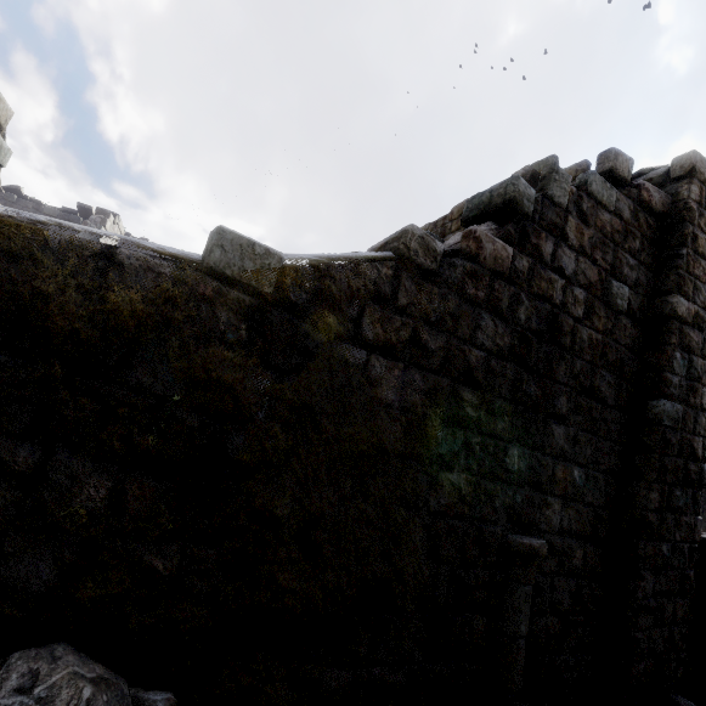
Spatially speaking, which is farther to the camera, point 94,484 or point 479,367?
point 479,367

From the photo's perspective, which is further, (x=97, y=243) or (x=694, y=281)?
(x=694, y=281)

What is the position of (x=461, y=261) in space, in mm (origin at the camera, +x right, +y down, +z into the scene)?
(1095, -921, 3926)

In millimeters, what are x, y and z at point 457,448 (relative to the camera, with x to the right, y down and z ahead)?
(1018, 936, 3780)

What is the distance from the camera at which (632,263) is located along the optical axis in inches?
207

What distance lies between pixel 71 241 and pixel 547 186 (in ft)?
15.6

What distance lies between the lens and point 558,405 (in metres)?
4.51

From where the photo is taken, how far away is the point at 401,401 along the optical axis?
3.49 m

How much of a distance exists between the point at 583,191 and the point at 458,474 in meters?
3.87

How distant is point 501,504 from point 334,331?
2.57 meters

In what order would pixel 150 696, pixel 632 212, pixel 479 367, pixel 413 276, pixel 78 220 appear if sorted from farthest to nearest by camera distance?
pixel 78 220
pixel 632 212
pixel 479 367
pixel 413 276
pixel 150 696

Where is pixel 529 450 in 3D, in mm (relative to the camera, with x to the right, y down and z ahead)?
(1942, 1073, 4271)

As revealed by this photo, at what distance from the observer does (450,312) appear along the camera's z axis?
382 cm

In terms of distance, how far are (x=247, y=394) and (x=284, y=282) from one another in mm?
914

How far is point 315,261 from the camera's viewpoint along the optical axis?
10.6ft

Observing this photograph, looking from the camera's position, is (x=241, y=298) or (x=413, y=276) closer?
(x=241, y=298)

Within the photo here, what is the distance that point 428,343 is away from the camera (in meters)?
3.67

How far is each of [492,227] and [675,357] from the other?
320cm

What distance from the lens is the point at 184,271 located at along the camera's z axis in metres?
2.69

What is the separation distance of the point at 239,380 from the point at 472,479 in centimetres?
249

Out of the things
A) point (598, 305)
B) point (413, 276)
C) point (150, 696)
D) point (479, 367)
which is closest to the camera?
point (150, 696)

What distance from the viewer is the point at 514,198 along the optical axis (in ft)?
13.8

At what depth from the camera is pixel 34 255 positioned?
227cm
